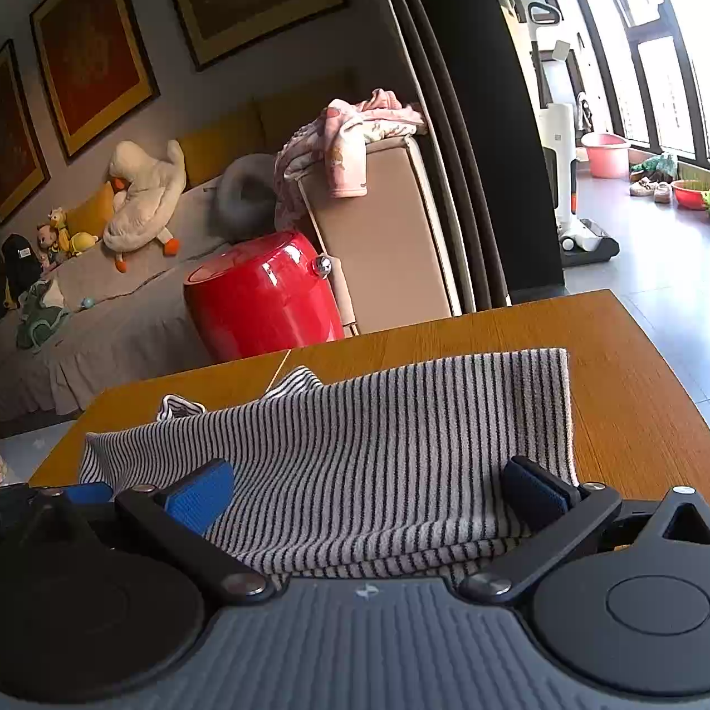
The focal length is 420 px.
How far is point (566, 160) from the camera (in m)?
1.35
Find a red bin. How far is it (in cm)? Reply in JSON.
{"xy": [255, 298], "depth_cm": 61.9}
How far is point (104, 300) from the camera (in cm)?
158.2
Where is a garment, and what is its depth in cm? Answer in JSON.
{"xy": [341, 133], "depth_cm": 68.2}
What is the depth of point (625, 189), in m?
2.25
